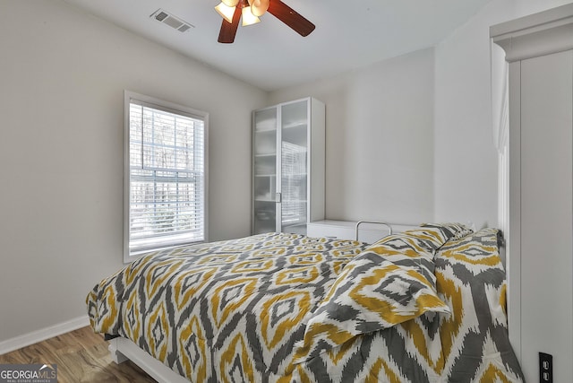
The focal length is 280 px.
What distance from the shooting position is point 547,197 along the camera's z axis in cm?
69

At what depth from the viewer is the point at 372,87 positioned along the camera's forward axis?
11.0 feet

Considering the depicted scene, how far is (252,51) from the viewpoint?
304 cm

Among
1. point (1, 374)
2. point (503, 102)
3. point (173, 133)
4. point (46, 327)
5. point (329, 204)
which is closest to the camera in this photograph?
point (503, 102)

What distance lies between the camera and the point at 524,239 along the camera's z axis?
72 centimetres

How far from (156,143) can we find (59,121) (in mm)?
807

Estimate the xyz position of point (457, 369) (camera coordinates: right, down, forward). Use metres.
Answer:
(0.52, 0.53, 0.83)

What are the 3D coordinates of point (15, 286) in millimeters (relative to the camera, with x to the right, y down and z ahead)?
(-2003, 702, 2045)

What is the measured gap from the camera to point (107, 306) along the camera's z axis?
1681 mm

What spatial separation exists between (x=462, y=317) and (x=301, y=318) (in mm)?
519

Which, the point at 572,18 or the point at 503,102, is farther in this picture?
the point at 503,102

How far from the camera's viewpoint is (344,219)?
140 inches

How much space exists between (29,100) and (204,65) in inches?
70.5

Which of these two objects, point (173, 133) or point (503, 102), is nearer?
point (503, 102)

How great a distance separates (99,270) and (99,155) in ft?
3.38

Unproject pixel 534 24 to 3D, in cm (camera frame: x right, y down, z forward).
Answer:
(61, -41, 67)

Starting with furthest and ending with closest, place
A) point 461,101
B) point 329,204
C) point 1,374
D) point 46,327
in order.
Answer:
1. point 329,204
2. point 461,101
3. point 46,327
4. point 1,374

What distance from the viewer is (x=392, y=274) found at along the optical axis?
3.14 feet

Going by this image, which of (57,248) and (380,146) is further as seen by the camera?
(380,146)

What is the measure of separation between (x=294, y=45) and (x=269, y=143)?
135cm

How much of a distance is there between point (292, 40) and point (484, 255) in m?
2.60

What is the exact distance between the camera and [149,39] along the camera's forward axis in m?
2.81

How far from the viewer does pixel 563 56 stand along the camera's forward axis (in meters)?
0.67
